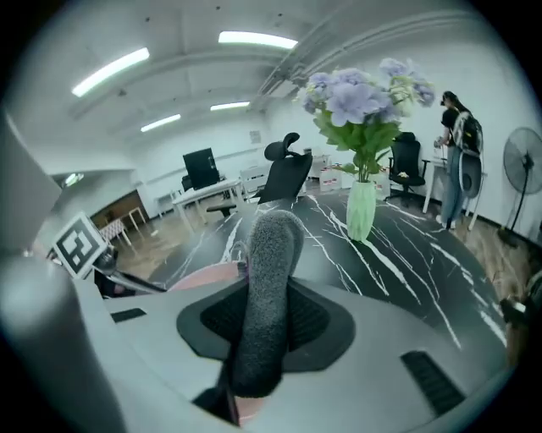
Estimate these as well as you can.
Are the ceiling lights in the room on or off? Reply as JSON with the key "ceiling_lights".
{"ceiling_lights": "on"}
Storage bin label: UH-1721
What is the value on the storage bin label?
UH-1721
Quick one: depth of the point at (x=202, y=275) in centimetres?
I'd say 20.9 cm.
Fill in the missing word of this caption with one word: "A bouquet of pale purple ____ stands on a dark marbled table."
Flowers
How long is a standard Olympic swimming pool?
50 metres
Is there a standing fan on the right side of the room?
Yes, there is.
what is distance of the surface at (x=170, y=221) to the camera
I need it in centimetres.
Maybe 338.3 cm.
